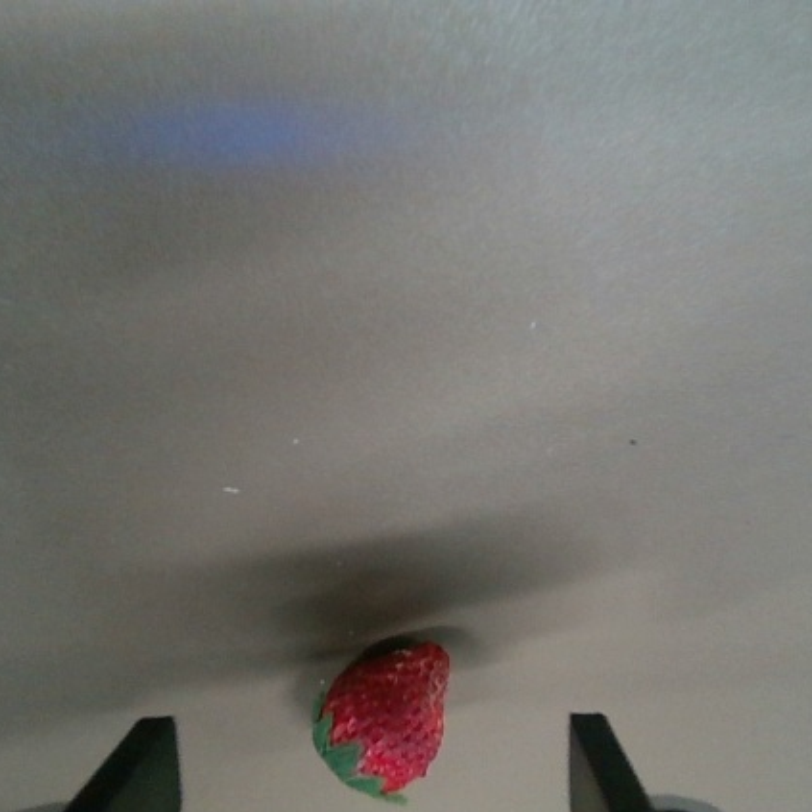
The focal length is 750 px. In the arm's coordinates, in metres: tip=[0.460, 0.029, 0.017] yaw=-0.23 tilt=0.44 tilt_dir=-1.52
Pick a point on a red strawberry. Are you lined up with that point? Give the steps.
Red strawberry: pixel (377, 730)
Spot straight below the gripper: (372, 715)
Error right in the image ≈ 0.001 m
Error up in the image ≈ -0.003 m
Image right, in the arm's axes = (cos(yaw), sin(yaw)) = (cos(-0.23), sin(-0.23)) = (0.974, -0.228)
Image up, in the arm's axes = (-sin(yaw), cos(yaw)) = (0.228, 0.974)
Move = error right · image right + error up · image up = 0.001 · (0.974, -0.228) + (-0.003) · (0.228, 0.974) = (0.000, -0.003) m
Goal = tip + move = (0.460, 0.029) + (0.000, -0.003) = (0.460, 0.026) m
Distance to move = √(0.000² + (-0.003)²) = 0.003 m
Lined up (within 0.02 m)? 0.003 < 0.02, so yes
